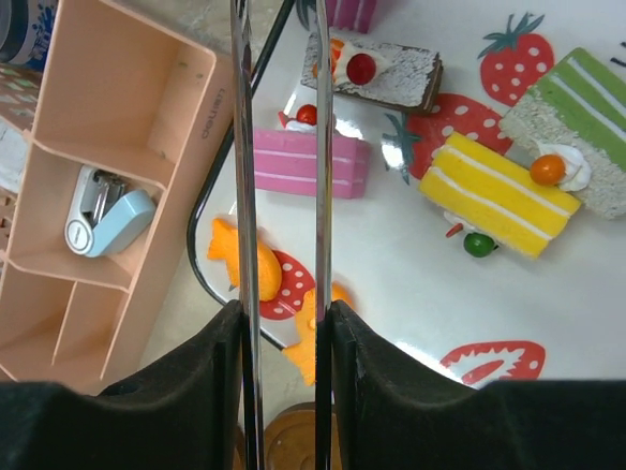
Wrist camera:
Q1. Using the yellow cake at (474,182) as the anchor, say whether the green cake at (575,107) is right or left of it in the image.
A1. right

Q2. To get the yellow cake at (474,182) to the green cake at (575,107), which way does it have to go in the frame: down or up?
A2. up

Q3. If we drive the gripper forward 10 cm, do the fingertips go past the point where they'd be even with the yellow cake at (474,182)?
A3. Yes.

